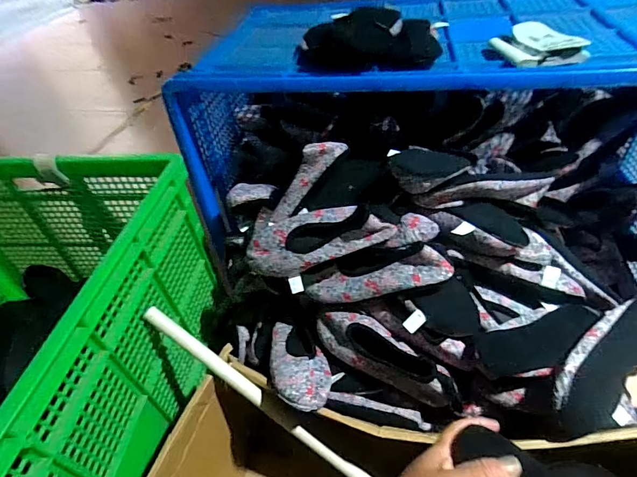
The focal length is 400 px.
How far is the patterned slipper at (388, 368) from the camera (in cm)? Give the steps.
Edges: (316, 321), (459, 393)
Physical size parallel to the image plane ≈ 26.1 cm
Apparent size = √((459 − 316)² + (393 − 321)²) = 160 px
Distance from the camera = focal length × physical size ÷ apparent size = 400 × 26.1 ÷ 160 = 65.2 cm
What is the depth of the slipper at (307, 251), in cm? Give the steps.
Edges: (249, 266), (392, 224)
Physical size parallel to the image plane ≈ 24.6 cm
Apparent size = √((392 − 249)² + (266 − 224)²) = 149 px
Distance from the camera = focal length × physical size ÷ apparent size = 400 × 24.6 ÷ 149 = 66.0 cm
